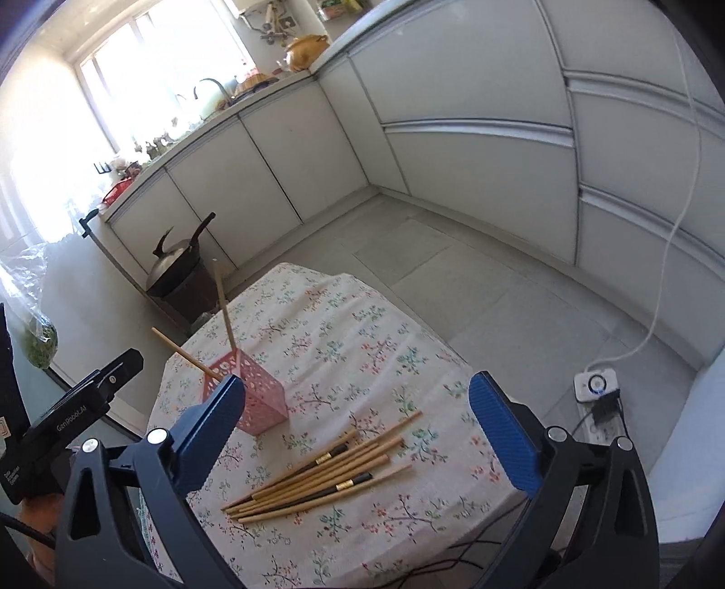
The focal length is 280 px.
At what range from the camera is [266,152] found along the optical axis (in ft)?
3.622

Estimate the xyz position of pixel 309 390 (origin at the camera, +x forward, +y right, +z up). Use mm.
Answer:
(378, -69, -129)

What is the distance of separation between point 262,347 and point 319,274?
224mm

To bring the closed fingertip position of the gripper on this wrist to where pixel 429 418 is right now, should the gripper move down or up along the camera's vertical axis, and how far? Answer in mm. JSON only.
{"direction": "down", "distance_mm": 93}

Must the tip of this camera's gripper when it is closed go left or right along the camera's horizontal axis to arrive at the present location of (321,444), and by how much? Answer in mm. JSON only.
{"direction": "left", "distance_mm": 46}

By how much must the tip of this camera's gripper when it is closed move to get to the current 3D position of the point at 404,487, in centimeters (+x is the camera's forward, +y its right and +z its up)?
(10.5, 4.6, -15.4)

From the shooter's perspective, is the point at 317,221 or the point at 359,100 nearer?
the point at 359,100

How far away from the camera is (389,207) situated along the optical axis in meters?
1.293

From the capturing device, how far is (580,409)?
1.229ft

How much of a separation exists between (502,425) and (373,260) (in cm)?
97.4

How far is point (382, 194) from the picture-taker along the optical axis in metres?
1.441

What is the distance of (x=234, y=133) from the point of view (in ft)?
3.270

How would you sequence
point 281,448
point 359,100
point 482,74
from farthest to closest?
point 359,100 > point 482,74 > point 281,448

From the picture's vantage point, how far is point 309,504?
0.819ft

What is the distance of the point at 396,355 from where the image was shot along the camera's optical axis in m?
0.356

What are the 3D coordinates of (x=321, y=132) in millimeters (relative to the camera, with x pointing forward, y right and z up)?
(1154, -177, 794)

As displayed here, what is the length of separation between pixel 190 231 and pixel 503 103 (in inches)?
51.49

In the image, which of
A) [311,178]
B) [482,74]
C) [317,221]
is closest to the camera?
[482,74]

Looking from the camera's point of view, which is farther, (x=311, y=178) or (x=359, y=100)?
(x=311, y=178)

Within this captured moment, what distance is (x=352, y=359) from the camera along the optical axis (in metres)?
0.385

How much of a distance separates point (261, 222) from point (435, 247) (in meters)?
0.834

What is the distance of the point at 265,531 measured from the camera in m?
0.238

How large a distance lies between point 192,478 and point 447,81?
2.474ft

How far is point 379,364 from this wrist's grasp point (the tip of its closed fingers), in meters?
0.237

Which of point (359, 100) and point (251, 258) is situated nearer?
point (359, 100)

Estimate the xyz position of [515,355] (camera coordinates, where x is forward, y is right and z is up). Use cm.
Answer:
(54.1, 34.9, -12.4)

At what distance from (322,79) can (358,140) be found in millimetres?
353
